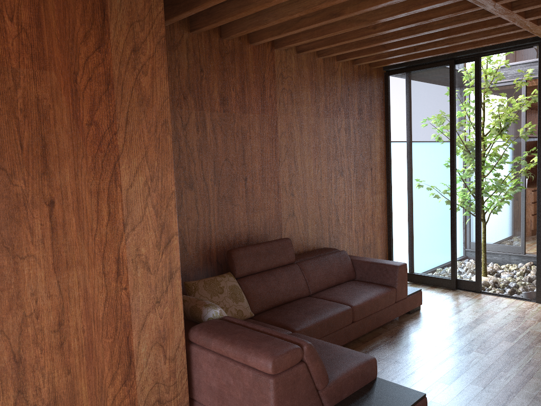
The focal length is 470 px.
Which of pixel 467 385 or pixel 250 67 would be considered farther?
pixel 250 67

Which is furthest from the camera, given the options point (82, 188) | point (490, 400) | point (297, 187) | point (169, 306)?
point (297, 187)

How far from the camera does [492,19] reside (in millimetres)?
3448

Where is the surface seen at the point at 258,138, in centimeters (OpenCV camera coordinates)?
(-16, -54, 376)

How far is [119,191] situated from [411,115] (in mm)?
3631

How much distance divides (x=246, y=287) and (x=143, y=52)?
1.79 metres

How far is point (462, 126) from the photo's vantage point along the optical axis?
4.57 meters

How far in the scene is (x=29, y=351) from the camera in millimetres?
1810

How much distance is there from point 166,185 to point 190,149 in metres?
1.14

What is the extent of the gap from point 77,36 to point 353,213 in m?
3.34

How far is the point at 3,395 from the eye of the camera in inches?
69.0

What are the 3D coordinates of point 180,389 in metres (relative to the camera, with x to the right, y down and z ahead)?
(-0.48, 0.91, 2.32)

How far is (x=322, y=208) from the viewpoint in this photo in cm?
438

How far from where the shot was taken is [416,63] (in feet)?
15.6

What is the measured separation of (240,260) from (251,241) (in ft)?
1.32

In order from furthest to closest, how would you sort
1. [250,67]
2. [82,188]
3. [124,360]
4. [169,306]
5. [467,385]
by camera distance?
1. [250,67]
2. [467,385]
3. [169,306]
4. [124,360]
5. [82,188]

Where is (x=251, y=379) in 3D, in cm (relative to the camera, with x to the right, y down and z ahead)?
(-12, 76, 206)

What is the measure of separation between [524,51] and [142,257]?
19.0 ft

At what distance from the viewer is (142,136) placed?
83.5 inches

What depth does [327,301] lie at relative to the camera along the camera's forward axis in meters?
3.54

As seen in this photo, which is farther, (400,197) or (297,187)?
(400,197)

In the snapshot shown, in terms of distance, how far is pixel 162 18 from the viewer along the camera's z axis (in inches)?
85.4

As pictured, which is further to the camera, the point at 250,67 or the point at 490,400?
the point at 250,67
